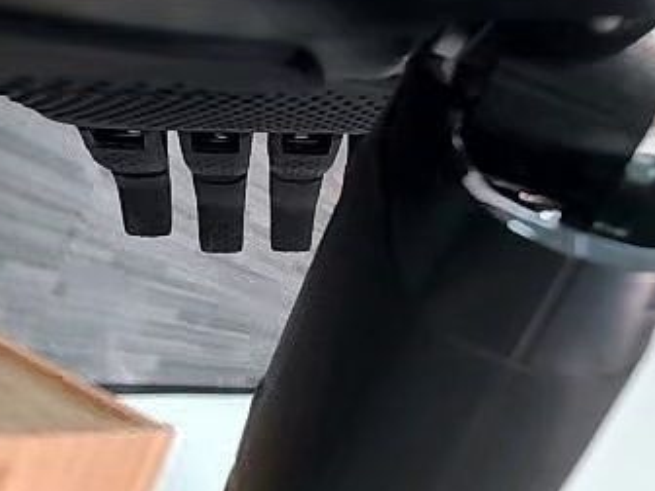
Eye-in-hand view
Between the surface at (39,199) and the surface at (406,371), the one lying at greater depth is the surface at (39,199).
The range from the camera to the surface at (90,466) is 44 cm.
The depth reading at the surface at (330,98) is 8 cm.
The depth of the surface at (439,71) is 7 cm.
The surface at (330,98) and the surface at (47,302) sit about 96 cm from each other.
